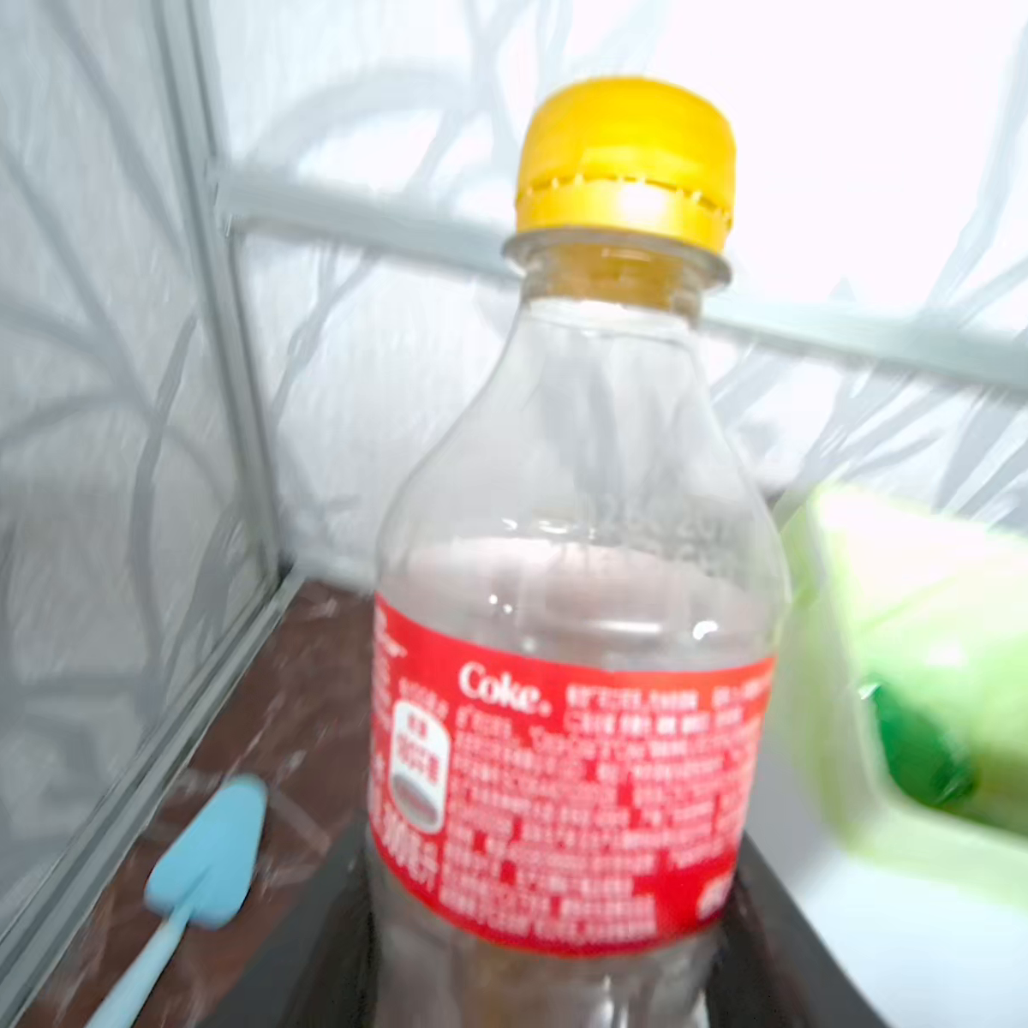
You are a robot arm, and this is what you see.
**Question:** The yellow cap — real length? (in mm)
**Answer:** 26 mm.

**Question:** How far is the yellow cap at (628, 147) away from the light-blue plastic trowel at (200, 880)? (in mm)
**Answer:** 543 mm.

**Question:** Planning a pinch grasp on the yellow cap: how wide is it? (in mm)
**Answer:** 17 mm.

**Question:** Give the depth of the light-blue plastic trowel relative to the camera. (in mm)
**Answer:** 433 mm.

